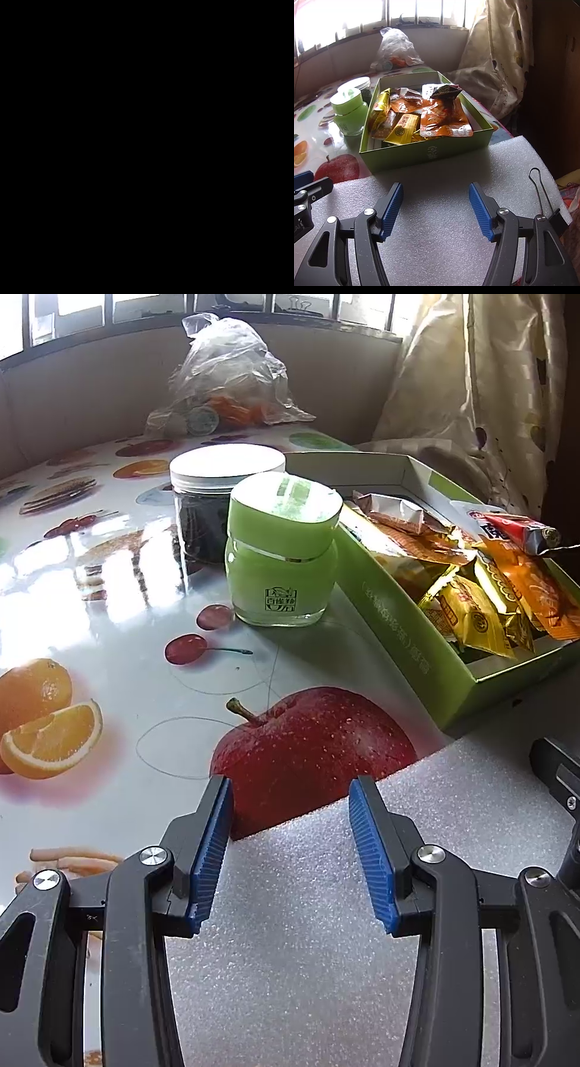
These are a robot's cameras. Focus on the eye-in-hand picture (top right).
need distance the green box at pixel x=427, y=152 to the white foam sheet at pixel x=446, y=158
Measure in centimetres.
2.6

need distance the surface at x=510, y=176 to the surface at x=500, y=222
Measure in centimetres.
7.9

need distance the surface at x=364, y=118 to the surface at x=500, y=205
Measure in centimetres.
21.2

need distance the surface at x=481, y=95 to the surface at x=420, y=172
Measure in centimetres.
54.9

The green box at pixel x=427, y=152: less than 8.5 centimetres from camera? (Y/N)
N.

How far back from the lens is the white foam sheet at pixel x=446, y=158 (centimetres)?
15.1

